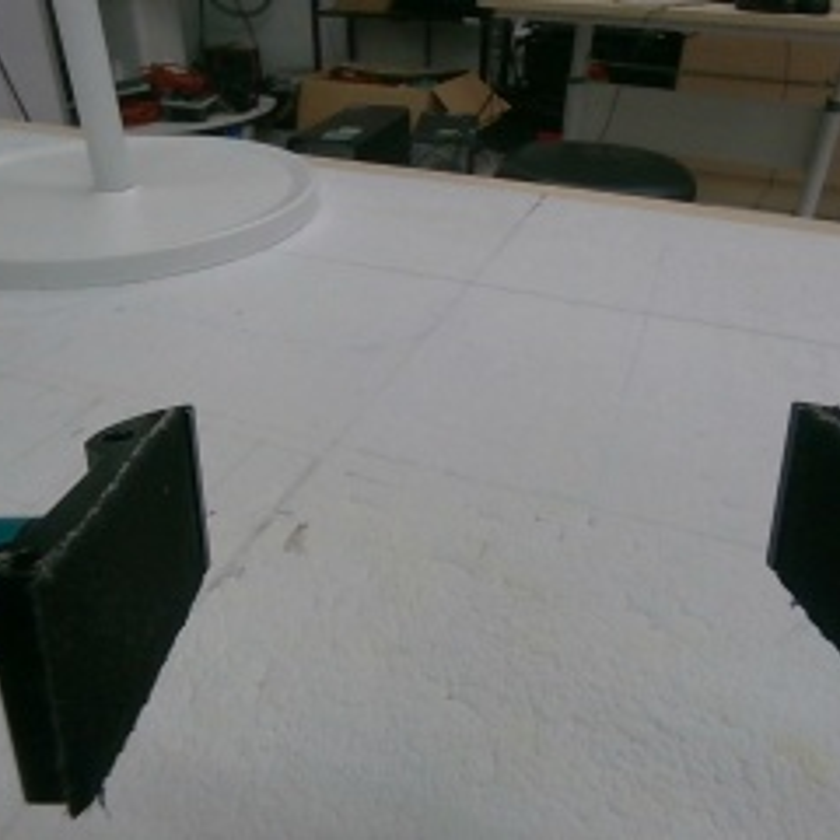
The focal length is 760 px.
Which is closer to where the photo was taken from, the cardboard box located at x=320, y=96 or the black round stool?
the black round stool
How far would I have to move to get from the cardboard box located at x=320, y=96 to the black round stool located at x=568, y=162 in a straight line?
165.1 centimetres
